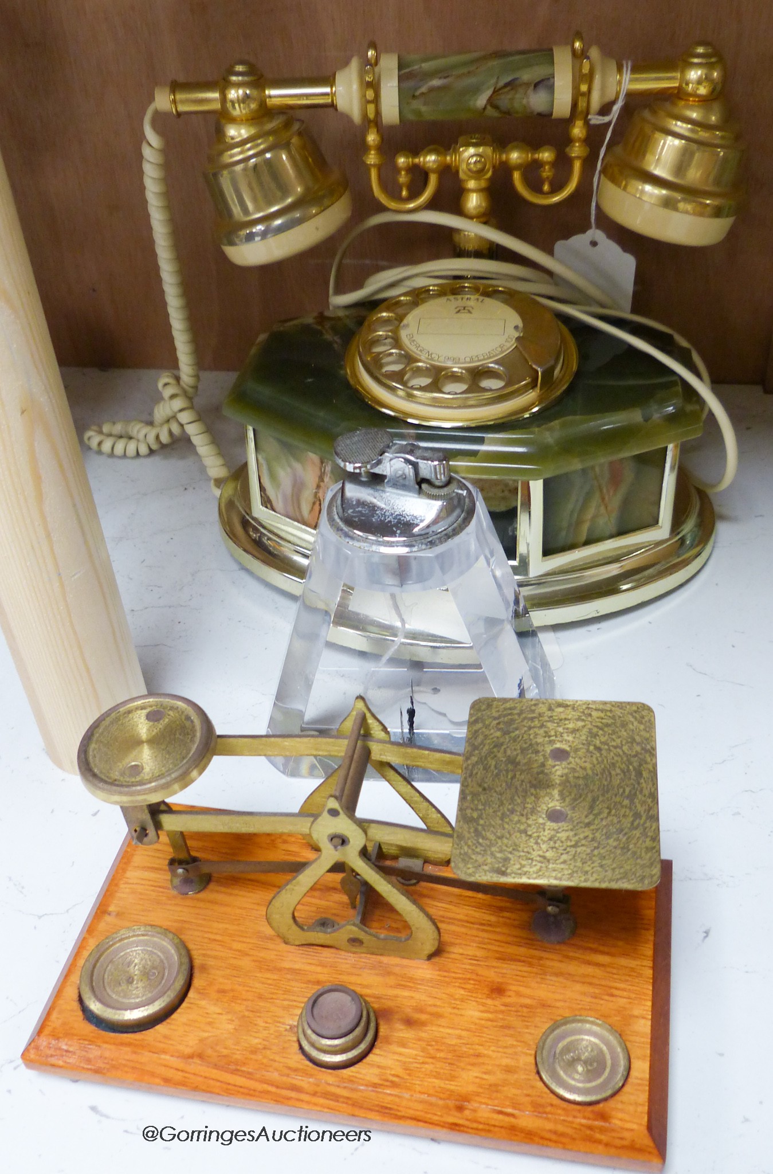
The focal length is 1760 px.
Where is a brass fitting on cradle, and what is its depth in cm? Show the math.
Location: (478, 160)
Edges: (369, 169), (588, 148)
Size in pixels = √((588 − 369)² + (169 − 148)²) = 220 px
Real size ≈ 8.5 cm
Depth = focal length × real size / size in pixels = 1760 × 8.5 / 220 = 68.0 cm
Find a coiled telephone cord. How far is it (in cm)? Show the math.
Location: (182, 331)
Edges: (154, 102), (214, 490)
Size in pixels = √((214 − 154)² + (490 − 102)²) = 393 px
Real size ≈ 17.0 cm
Depth = focal length × real size / size in pixels = 1760 × 17.0 / 393 = 76.1 cm
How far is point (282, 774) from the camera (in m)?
0.65
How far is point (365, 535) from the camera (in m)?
0.59
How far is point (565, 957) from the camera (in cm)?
55.1
